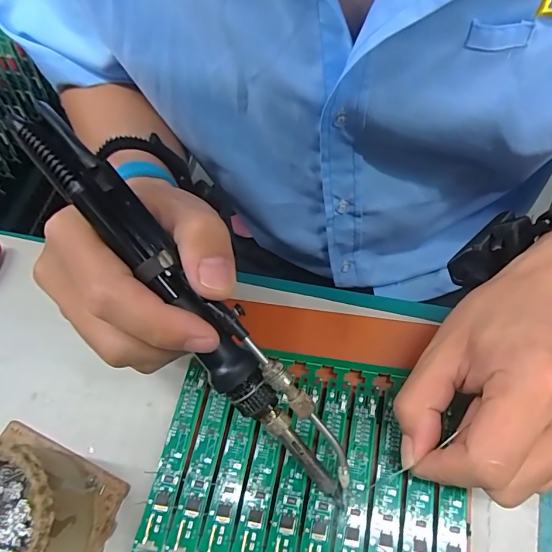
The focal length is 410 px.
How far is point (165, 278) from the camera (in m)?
0.171
